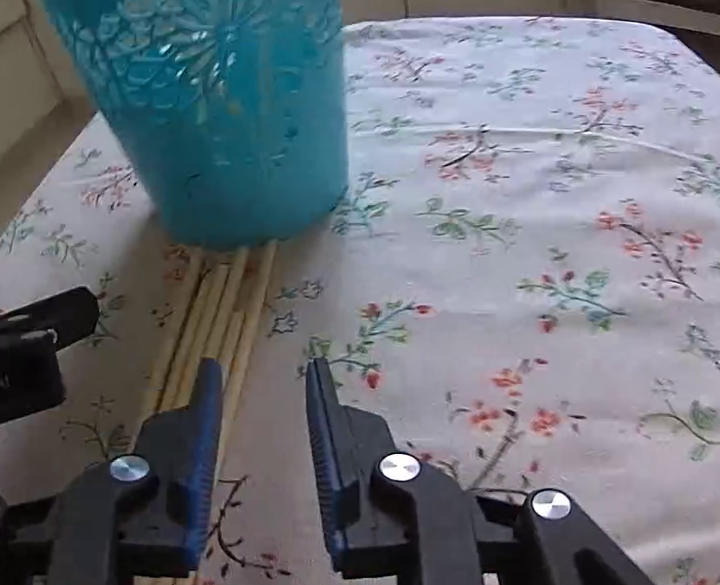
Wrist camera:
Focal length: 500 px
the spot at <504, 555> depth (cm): 7.4
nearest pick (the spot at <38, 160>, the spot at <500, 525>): spot at <500, 525>
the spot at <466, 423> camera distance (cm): 14.9
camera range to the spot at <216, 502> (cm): 13.7
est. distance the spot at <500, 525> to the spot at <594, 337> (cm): 10.6
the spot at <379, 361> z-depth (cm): 16.9
